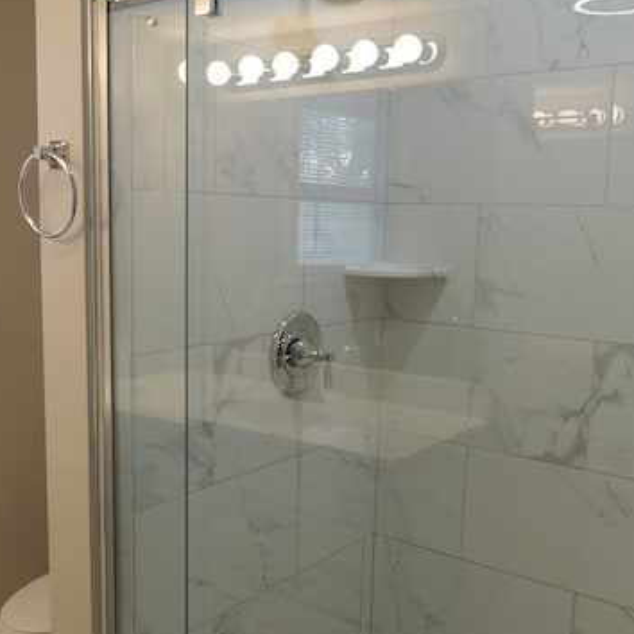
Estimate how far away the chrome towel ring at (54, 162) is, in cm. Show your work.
Opposite edges: (49, 141), (48, 239)
True size ≈ 18.9 cm
Apparent size = √((49 − 48)² + (239 − 141)²) = 98 px
Focal length ≈ 780 px
Depth = focal length × true size ÷ apparent size = 780 × 18.9 ÷ 98 = 150.4 cm
